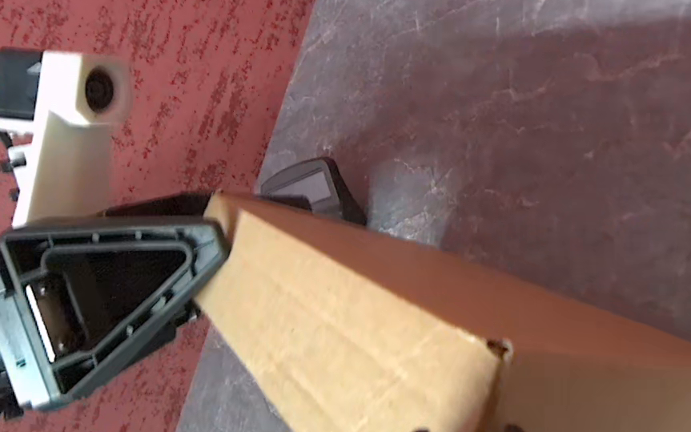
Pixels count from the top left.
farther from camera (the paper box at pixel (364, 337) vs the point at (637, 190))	The point at (637, 190)
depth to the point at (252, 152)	706 mm
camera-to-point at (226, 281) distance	218 mm
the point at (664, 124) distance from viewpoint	218 mm
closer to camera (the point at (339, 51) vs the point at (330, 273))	The point at (330, 273)
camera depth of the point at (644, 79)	231 mm
